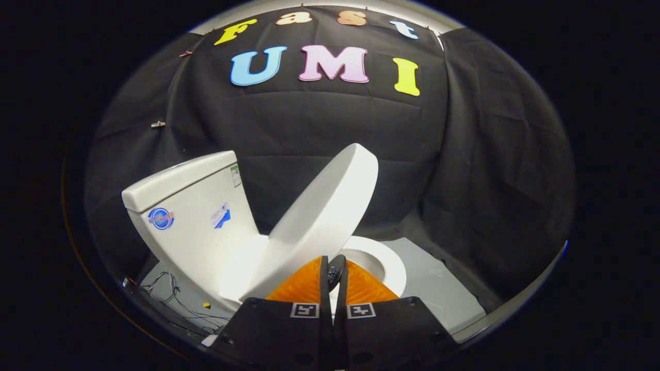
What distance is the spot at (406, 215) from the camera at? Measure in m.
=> 0.960
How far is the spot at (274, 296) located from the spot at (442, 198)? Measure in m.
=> 0.945
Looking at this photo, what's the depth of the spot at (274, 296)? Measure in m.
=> 0.079
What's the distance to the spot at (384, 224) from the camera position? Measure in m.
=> 0.968
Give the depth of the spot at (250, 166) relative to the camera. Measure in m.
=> 0.721
